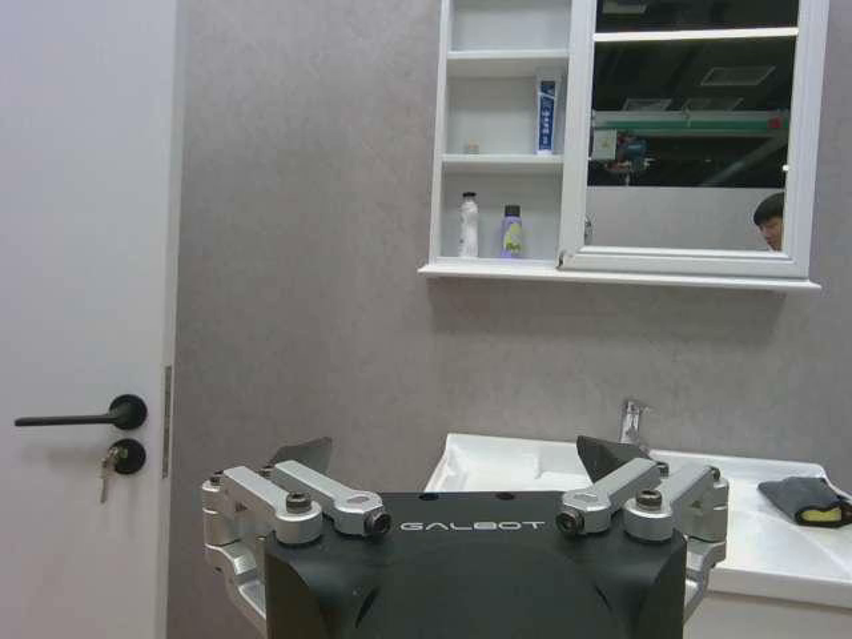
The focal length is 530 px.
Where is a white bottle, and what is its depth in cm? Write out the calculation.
Location: (469, 238)
Edges: (467, 192), (467, 257)
Span in pixels = 257 - 192 = 65 px
Real span ≈ 14.4 cm
Distance = focal length × real span / span in pixels = 530 × 14.4 / 65 = 117.4 cm
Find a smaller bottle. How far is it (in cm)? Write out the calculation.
Location: (513, 232)
Edges: (511, 205), (511, 257)
Span in pixels = 257 - 205 = 52 px
Real span ≈ 11.3 cm
Distance = focal length × real span / span in pixels = 530 × 11.3 / 52 = 115.2 cm
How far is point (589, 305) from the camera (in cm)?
117.6
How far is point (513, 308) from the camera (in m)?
1.204
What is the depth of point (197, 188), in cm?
132.4
